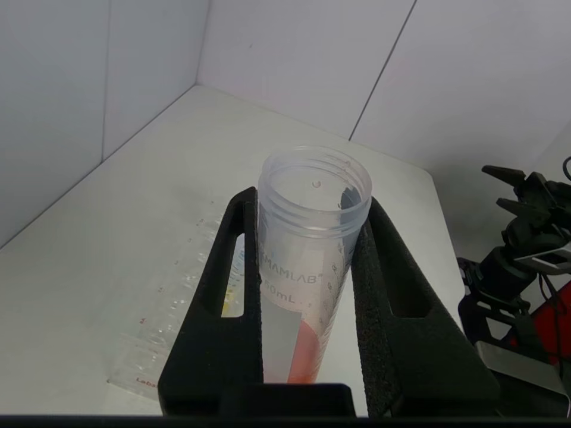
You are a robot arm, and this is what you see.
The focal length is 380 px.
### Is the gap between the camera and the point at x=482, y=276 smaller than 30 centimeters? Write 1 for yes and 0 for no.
0

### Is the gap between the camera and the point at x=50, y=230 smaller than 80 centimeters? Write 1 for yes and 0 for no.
1

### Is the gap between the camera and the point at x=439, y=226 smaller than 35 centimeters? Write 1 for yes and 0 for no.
0

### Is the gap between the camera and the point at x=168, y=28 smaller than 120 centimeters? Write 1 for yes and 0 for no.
1

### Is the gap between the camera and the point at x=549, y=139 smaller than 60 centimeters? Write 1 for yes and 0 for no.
0

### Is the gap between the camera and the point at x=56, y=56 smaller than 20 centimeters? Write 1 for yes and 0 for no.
0

